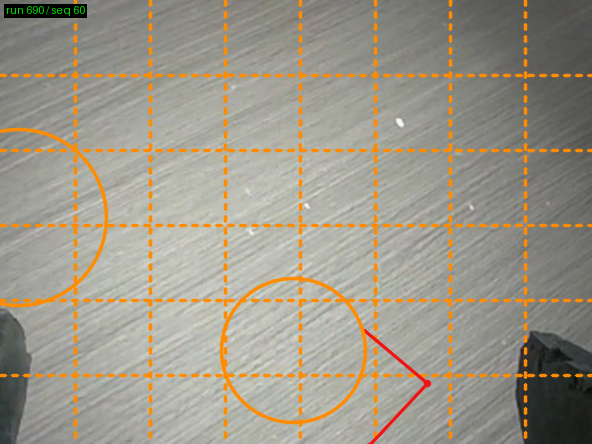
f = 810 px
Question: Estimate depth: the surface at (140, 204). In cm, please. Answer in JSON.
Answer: {"value_cm": 40.3}

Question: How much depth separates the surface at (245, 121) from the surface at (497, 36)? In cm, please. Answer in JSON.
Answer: {"value_cm": 7.1}

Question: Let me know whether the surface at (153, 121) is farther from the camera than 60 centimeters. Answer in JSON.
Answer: {"value": false}

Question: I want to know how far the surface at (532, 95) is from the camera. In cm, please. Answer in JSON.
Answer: {"value_cm": 49.8}

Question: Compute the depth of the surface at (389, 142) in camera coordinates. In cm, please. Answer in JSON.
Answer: {"value_cm": 45.7}

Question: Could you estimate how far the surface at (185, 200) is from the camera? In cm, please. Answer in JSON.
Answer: {"value_cm": 41.0}

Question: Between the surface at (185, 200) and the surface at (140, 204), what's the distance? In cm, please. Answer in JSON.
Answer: {"value_cm": 2.3}

